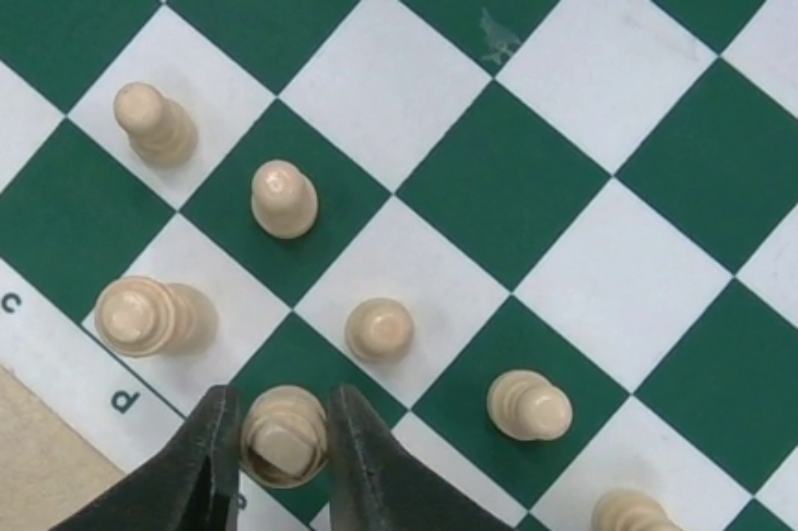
### From the camera, how far is the green-and-white checkered board at pixel (656, 93) (millimeters)?
About 190 millimeters

### What is the lateral distance, with direction, from the gripper tips to the green-and-white checkered board at pixel (656, 93) (millimeters)?
Right: 88 millimeters

